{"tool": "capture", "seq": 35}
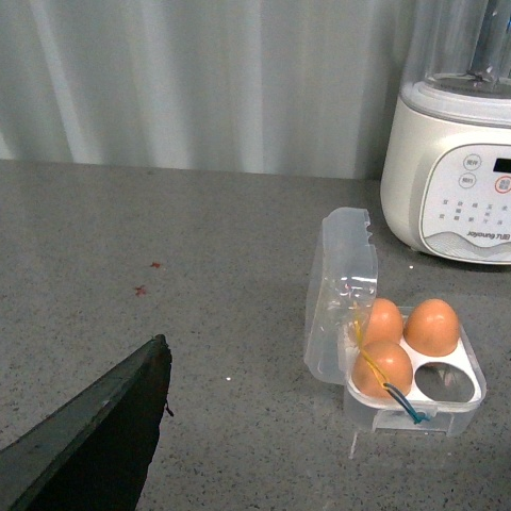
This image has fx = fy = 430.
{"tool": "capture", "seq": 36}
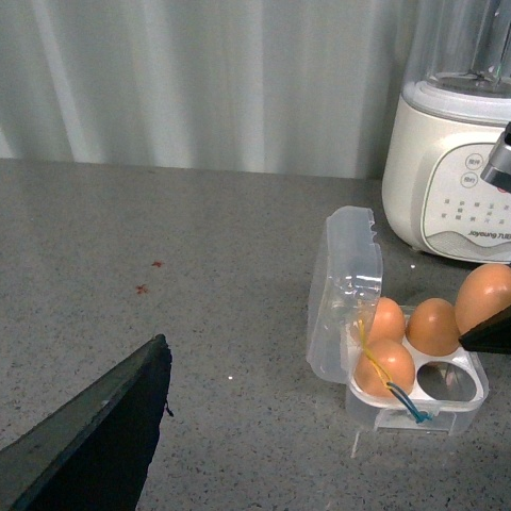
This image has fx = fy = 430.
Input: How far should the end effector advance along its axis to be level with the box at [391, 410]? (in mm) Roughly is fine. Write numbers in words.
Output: one hundred twenty-one millimetres
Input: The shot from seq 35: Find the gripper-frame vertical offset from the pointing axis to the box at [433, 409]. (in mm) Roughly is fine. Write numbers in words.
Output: down: one hundred fifty-five millimetres
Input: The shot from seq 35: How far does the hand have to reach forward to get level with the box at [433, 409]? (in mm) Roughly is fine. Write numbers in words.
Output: one hundred sixteen millimetres
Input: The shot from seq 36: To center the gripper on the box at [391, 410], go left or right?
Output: right
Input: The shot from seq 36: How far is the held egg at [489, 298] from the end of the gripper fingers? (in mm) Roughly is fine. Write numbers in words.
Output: one hundred ninety-three millimetres
